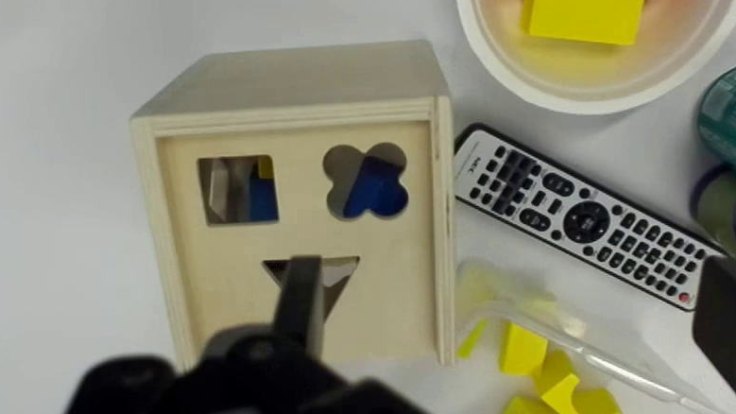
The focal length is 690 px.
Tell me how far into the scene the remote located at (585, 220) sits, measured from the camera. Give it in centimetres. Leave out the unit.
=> 46.3
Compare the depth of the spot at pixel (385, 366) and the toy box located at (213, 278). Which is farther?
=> spot at pixel (385, 366)
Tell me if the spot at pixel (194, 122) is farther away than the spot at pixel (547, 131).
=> No
